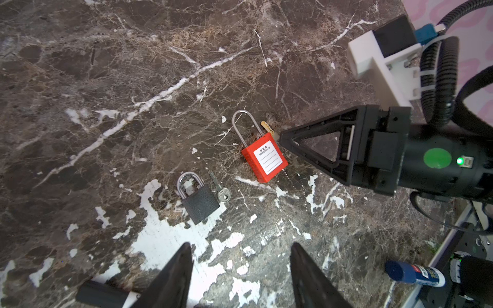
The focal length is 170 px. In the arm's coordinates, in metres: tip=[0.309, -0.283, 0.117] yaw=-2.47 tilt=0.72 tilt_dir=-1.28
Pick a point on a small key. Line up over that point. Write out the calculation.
Small key: at (220, 188)
Where the gripper would land: (208, 221)
Offset right in the picture ≈ 0.013 m
Offset up in the picture ≈ 0.034 m
Picture right, in the arm's axes = (cos(yaw), sin(yaw)) = (cos(-2.47), sin(-2.47)) = (-0.783, -0.622)
Picture up, in the arm's axes = (-sin(yaw), cos(yaw)) = (0.622, -0.783)
Move = offset right × picture right + offset up × picture up = 0.013 × (-0.783, -0.622) + 0.034 × (0.622, -0.783) = (0.011, -0.035) m
New position = tip + move = (0.309, -0.283) + (0.011, -0.035) = (0.320, -0.318) m
Length of the move = √(0.011² + (-0.035)²) = 0.037 m
Lined up before the move (within 0.02 m)? 0.037 ≥ 0.02, so no
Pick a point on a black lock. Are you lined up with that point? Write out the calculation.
Black lock: at (198, 203)
Where the gripper would land: (208, 221)
Offset right in the picture ≈ -0.013 m
Offset up in the picture ≈ 0.019 m
Picture right, in the arm's axes = (cos(yaw), sin(yaw)) = (cos(-2.47), sin(-2.47)) = (-0.783, -0.622)
Picture up, in the arm's axes = (-sin(yaw), cos(yaw)) = (0.622, -0.783)
Move = offset right × picture right + offset up × picture up = -0.013 × (-0.783, -0.622) + 0.019 × (0.622, -0.783) = (0.022, -0.007) m
New position = tip + move = (0.309, -0.283) + (0.022, -0.007) = (0.331, -0.290) m
Length of the move = √(0.022² + (-0.007)²) = 0.023 m
Lined up (within 0.02 m)? 0.023 ≥ 0.02, so no
